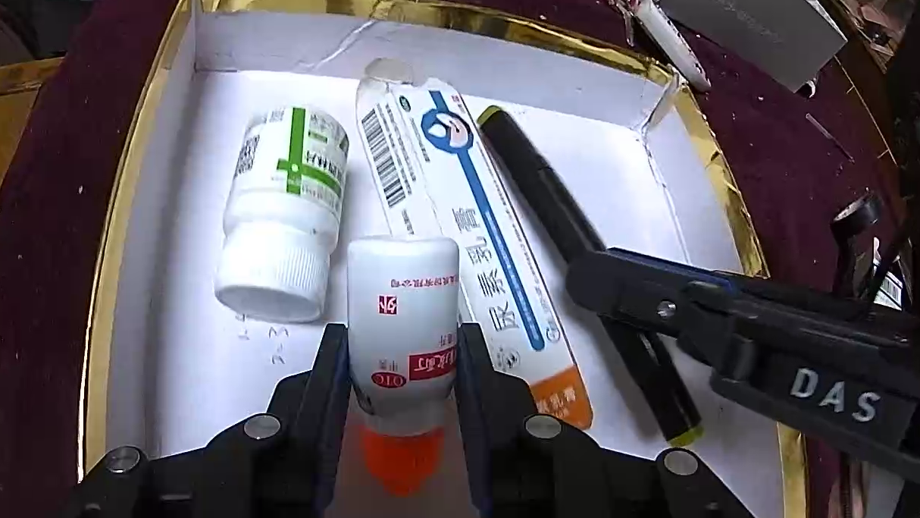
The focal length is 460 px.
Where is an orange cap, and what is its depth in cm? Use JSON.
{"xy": [402, 463], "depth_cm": 10.6}
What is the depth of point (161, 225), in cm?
13.2
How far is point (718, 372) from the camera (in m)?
0.08
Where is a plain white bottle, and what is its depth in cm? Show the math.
Pixel: (288, 183)
Endpoints: (225, 205), (339, 220)
Size in the image = √((339 − 225)² + (220 − 205)²) = 115 px
True size ≈ 3.1 cm
Depth = focal length × true size / size in the image = 460 × 3.1 / 115 = 12.4 cm
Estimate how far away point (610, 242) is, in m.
0.18
